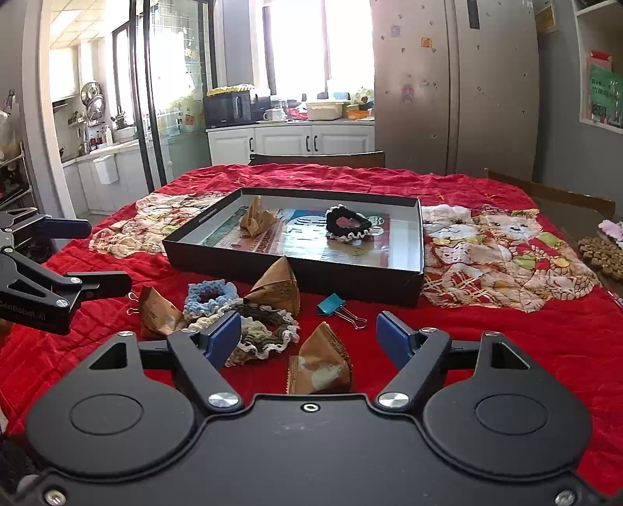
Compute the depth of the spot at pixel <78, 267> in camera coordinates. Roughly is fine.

38cm.

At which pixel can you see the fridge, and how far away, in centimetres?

<456, 82>, 115cm

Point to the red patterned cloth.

<527, 323>

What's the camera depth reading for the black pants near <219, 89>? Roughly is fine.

No black pants in view, so I can't say.

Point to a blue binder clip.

<335, 306>

